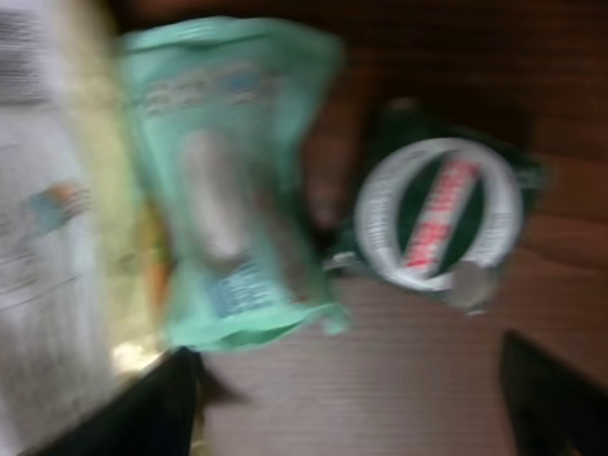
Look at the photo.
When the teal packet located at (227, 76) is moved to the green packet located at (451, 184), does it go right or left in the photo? right
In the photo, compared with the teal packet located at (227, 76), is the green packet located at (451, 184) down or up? down
